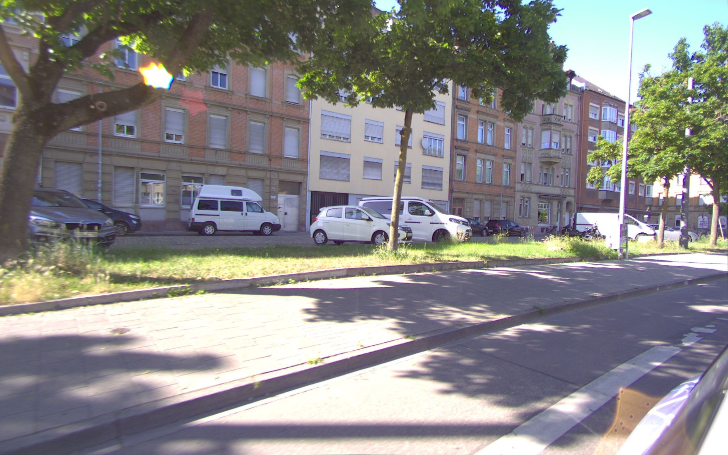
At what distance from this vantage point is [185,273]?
6.27m

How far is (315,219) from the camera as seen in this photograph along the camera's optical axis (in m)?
14.1

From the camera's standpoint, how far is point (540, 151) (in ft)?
130

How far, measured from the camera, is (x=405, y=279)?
25.1ft

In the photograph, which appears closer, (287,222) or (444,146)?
(287,222)

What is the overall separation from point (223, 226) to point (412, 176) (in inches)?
654

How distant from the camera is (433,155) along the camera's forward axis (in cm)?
3185

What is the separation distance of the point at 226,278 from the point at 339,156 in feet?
70.6

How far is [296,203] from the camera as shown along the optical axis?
84.0 feet

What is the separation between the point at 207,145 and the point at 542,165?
33824mm

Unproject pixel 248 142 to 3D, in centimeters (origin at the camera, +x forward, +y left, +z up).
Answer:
(2333, 687, 480)

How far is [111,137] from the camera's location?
19.5 m

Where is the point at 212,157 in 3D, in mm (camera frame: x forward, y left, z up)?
(22191, 8639, 3737)

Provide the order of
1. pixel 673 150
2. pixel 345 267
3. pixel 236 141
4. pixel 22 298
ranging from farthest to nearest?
1. pixel 236 141
2. pixel 673 150
3. pixel 345 267
4. pixel 22 298

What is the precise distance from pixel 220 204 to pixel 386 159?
1414 cm

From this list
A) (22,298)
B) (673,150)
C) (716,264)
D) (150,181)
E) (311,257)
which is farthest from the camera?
(150,181)

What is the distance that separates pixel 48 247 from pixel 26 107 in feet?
6.92

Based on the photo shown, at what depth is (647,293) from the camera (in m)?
8.34

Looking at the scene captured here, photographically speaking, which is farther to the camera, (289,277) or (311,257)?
(311,257)

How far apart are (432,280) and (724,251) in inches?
733

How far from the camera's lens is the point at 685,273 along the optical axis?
1046 cm

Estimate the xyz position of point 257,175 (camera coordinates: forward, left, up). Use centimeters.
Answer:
(2371, 642, 291)
